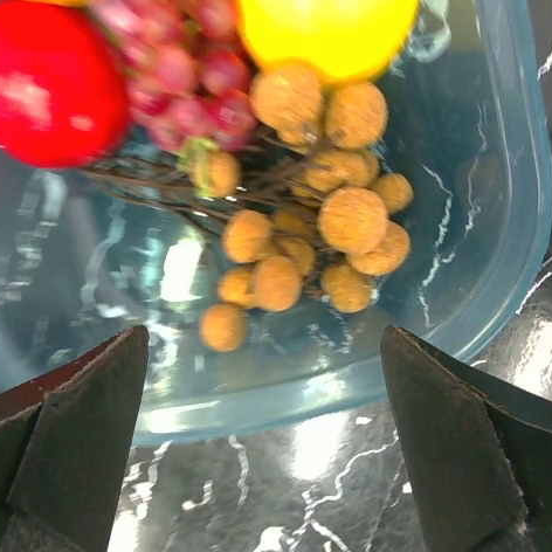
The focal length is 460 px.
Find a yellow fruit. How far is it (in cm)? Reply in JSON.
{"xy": [349, 34], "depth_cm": 17.0}
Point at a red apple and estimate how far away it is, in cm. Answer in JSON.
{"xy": [36, 73], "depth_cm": 19.0}
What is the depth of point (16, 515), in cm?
7.1
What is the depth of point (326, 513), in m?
0.28
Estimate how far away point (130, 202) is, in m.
0.27
